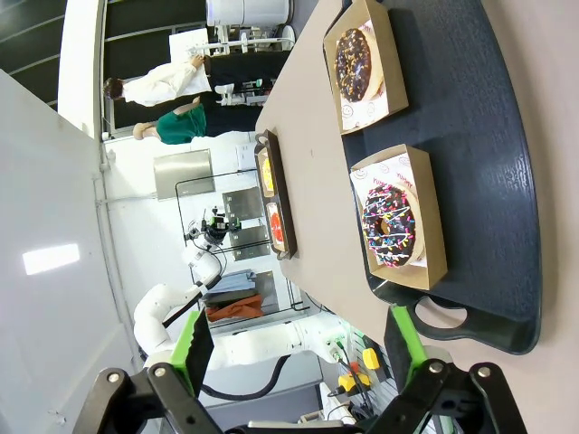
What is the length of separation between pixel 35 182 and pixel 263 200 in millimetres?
2483

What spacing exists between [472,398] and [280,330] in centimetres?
102.1

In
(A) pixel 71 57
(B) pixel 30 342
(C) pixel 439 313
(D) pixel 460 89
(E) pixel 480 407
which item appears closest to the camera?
(E) pixel 480 407

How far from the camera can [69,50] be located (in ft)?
10.968

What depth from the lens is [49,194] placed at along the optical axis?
2522 millimetres

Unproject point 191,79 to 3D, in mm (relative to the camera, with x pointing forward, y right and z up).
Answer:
(2146, -744, 1054)

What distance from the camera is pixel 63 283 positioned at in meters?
2.530

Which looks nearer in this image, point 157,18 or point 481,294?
point 481,294

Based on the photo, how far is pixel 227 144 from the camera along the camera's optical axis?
454.3 centimetres

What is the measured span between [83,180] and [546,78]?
4.270 m

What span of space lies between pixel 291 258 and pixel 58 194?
2954 millimetres

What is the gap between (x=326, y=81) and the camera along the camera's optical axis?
0.518m

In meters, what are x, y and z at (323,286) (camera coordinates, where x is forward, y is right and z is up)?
(0.751, 0.068, -0.143)

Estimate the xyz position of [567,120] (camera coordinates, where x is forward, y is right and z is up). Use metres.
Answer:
(0.155, 0.182, 0.069)

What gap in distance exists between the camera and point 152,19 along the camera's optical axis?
12.645 feet

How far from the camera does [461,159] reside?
0.871 ft

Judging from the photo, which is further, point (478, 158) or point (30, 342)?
point (30, 342)

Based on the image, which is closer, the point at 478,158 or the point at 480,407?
the point at 480,407

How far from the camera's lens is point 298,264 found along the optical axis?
3.075ft

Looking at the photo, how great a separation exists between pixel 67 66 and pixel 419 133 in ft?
16.185

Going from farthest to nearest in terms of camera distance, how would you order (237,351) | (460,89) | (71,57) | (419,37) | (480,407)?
(71,57) > (237,351) > (419,37) > (460,89) > (480,407)

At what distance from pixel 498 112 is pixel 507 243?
0.106 meters

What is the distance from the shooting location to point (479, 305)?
0.270m
